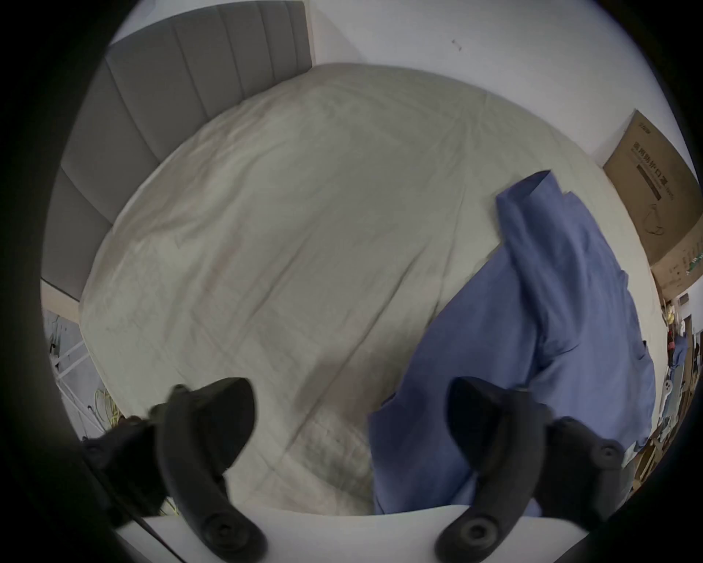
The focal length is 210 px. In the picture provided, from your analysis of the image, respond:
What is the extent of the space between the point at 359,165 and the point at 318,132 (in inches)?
4.09

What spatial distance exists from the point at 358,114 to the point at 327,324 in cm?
32.9

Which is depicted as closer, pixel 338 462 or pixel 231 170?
pixel 338 462

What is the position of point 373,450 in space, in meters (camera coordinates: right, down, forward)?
(0.013, 0.104, 0.101)

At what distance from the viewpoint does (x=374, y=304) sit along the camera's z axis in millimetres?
140

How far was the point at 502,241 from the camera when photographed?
0.539ft

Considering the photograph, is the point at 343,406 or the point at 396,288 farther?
the point at 396,288

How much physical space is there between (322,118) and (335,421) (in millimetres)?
380

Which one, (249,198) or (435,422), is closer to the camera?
(435,422)

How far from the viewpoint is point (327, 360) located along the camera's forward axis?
0.126 m

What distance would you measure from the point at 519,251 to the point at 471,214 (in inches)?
2.37

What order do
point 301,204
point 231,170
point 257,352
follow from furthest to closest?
point 231,170, point 301,204, point 257,352

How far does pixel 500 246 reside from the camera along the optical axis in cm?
16.2

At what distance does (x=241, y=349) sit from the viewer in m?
0.128

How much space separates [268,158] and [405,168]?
0.166 m

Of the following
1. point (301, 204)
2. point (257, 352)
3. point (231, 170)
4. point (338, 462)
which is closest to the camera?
point (338, 462)

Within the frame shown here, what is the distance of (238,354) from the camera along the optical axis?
12.6 cm

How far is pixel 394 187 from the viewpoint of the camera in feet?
0.617

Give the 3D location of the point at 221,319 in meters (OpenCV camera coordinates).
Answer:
(-0.099, 0.028, 0.137)

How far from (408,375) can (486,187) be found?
221 mm

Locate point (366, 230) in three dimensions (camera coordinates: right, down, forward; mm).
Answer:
(12, -42, 166)

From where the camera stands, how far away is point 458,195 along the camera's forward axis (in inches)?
7.30

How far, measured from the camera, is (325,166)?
203mm
